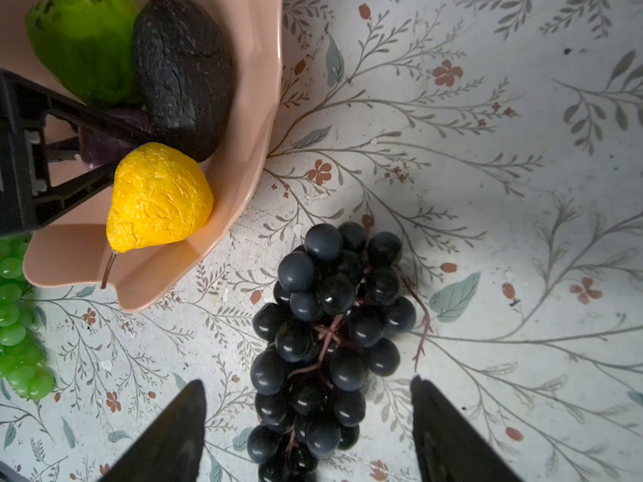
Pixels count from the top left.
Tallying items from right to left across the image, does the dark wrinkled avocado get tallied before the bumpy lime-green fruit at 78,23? yes
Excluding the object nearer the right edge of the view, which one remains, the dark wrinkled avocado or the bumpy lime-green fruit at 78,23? the bumpy lime-green fruit
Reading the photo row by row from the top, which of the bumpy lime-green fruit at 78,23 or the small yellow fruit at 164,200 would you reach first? the bumpy lime-green fruit
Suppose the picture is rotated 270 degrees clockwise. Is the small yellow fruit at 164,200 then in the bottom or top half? bottom
